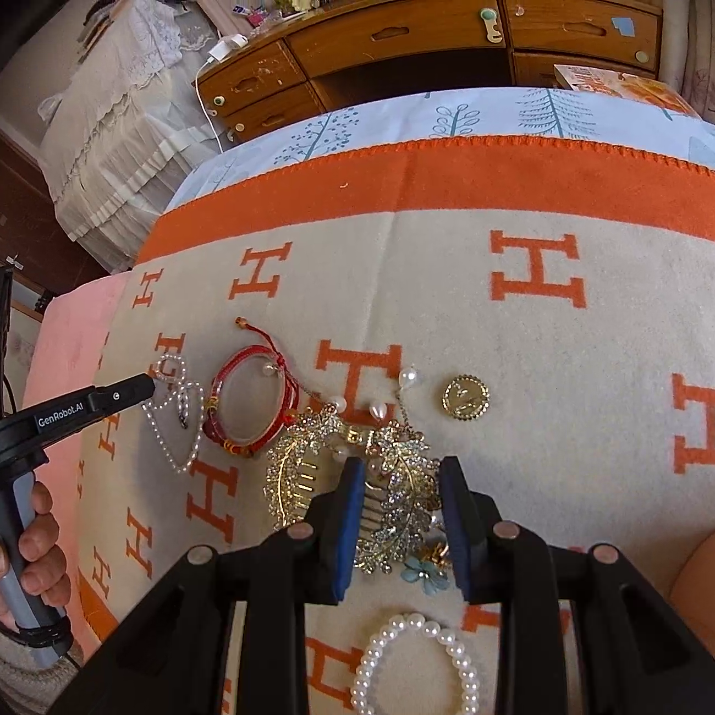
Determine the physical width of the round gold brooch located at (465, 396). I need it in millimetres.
20 mm.
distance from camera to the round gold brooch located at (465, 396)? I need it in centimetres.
14.1 cm.
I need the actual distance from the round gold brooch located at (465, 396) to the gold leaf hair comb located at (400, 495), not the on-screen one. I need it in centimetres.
4.9 cm.
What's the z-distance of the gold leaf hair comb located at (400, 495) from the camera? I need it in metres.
0.125 m.
